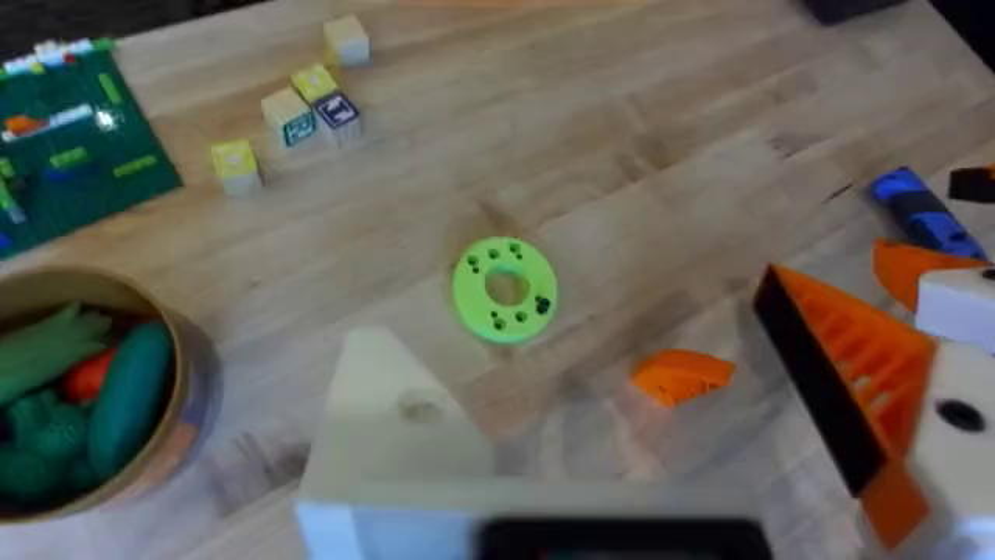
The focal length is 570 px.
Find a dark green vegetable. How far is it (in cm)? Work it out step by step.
Pixel: (126, 409)
Edges: (104, 476), (155, 323)
Apparent size = √((155 - 104)² + (476 - 323)²) = 161 px
True size ≈ 9.0 cm
Distance from the camera = focal length · true size / apparent size = 570 · 9.0 / 161 = 31.9 cm
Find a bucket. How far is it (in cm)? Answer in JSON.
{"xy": [39, 290], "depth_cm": 34.3}
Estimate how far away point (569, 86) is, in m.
0.617
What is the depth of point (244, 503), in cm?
38.4
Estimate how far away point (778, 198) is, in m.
0.621
